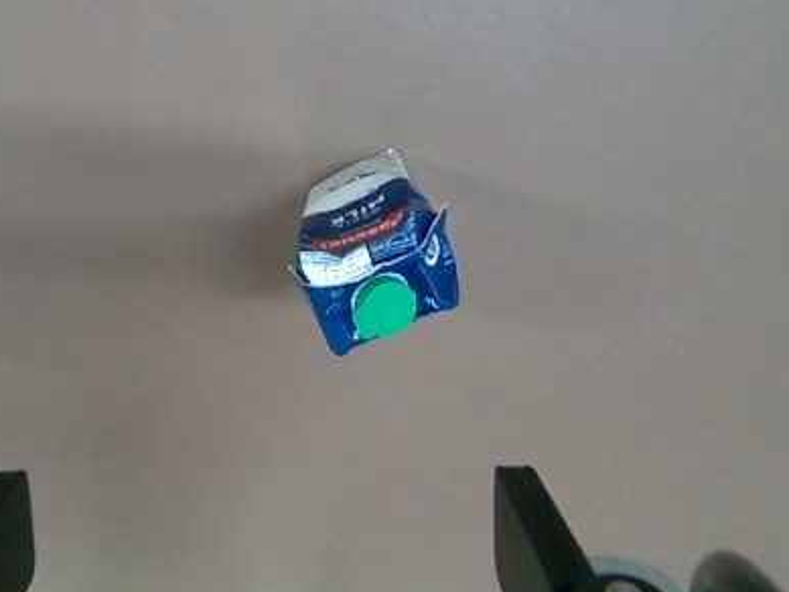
> What's the distance from the claw tips to the green cap, in m? Leave out the unit.
0.241
